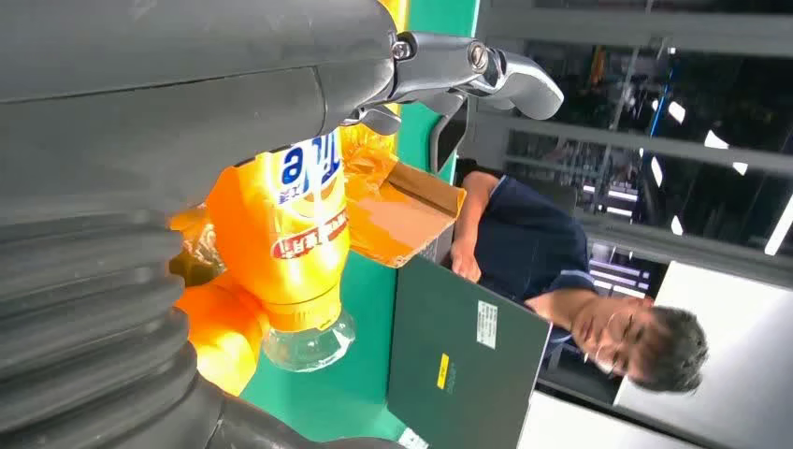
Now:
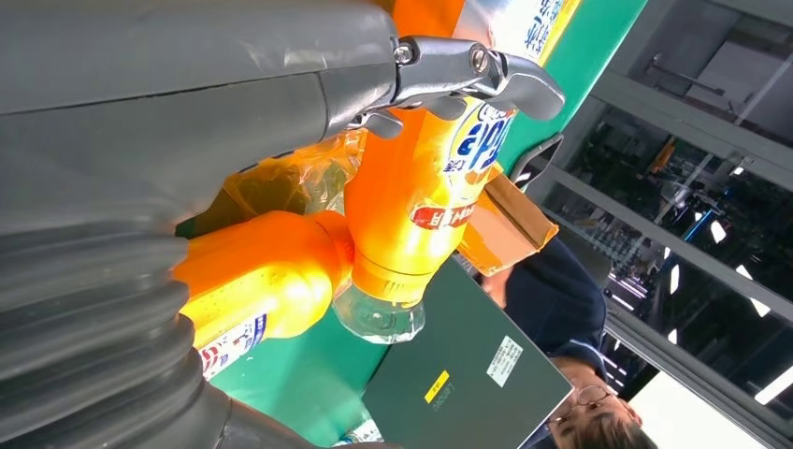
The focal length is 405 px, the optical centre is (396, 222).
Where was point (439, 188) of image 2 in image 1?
[284, 220]
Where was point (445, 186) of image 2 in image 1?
[290, 215]
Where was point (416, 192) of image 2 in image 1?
[267, 231]
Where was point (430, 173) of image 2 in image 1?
[267, 210]
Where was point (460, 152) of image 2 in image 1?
[285, 181]
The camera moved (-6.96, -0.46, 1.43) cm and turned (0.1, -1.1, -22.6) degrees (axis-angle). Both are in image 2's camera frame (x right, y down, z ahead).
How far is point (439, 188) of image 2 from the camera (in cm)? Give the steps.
Same point in image 1: (284, 220)
Lens distortion: small
Corrected for the turn = (284, 220) rotated by (-0.1, 1.1, 22.6) degrees = (301, 180)
Shift in x = 301 - 439 = -138 px
Pixels from centre = 301 - 396 = -95 px
Depth = (focal length · move right - pixels from centre · move ahead) / shift = (405 · (-6.96) - (-95) · 1.43) / (-138) = (-2818.8 - (-135.85)) / (-138) = -2682.95 / (-138) = 19.4 cm
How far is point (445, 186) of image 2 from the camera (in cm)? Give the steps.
Same point in image 1: (290, 215)
Lens distortion: small
Corrected for the turn = (290, 215) rotated by (-0.1, 1.1, 22.6) degrees = (309, 177)
Shift in x = 309 - 445 = -136 px
Pixels from centre = 309 - 396 = -87 px
Depth = (focal length · move right - pixels from centre · move ahead) / shift = (405 · (-6.96) - (-87) · 1.43) / (-136) = (-2818.8 - (-124.41)) / (-136) = -2694.39 / (-136) = 19.8 cm
